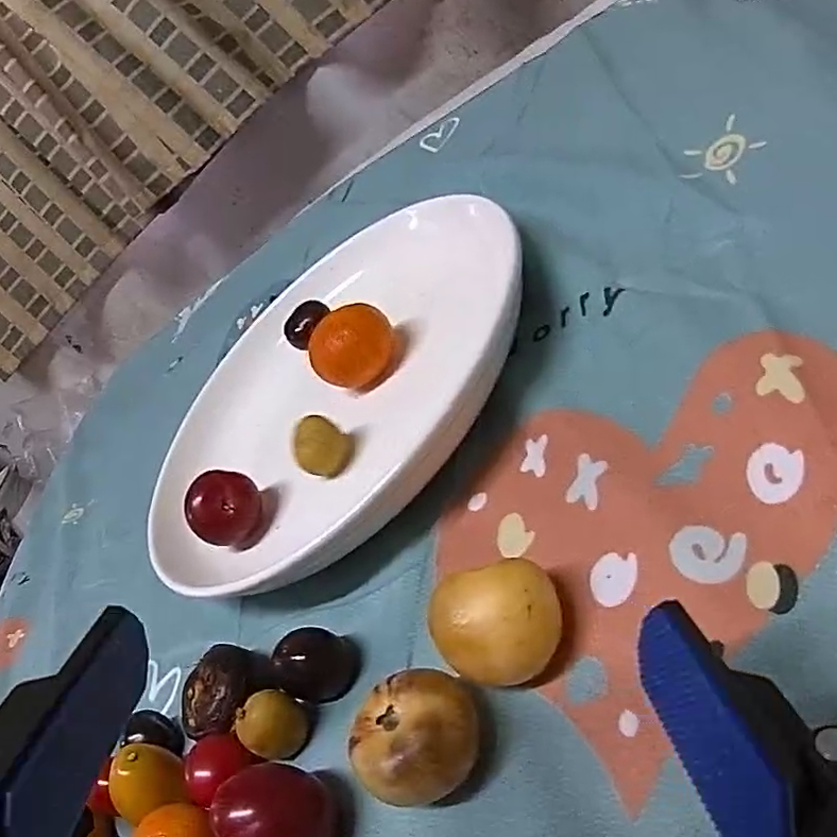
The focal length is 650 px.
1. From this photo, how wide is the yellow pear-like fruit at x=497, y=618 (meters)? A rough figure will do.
Roughly 0.04 meters.
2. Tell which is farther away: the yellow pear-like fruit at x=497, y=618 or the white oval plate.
The white oval plate.
